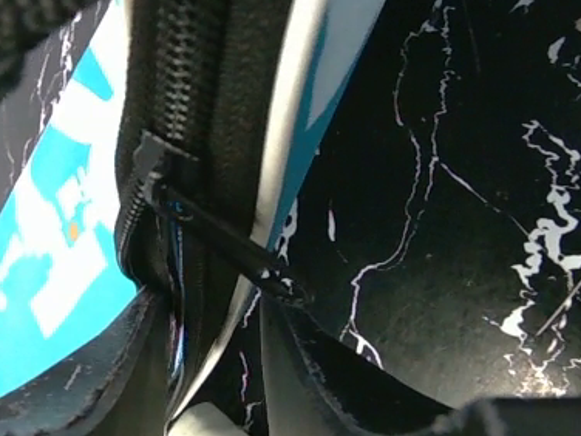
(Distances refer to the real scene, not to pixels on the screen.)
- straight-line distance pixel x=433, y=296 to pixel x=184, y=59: 11.7cm
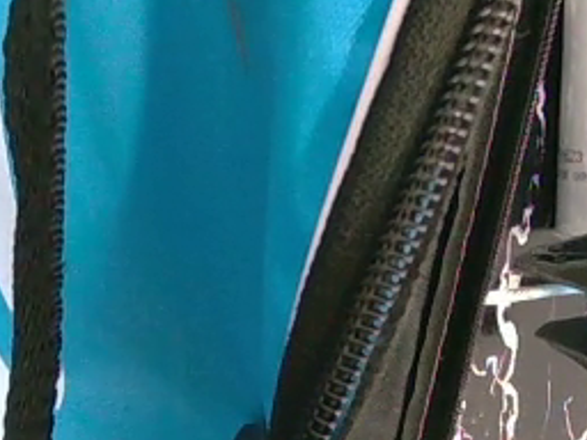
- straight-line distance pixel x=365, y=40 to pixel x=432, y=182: 1.7cm
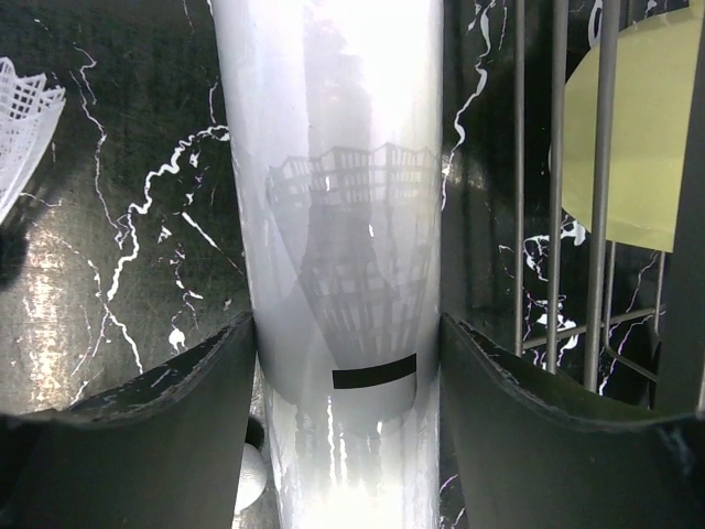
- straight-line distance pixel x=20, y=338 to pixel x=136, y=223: 6.0cm
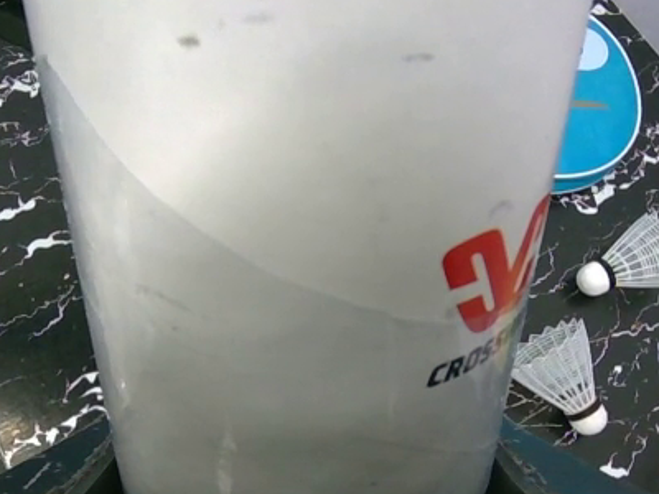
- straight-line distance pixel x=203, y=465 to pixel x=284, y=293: 2.7cm
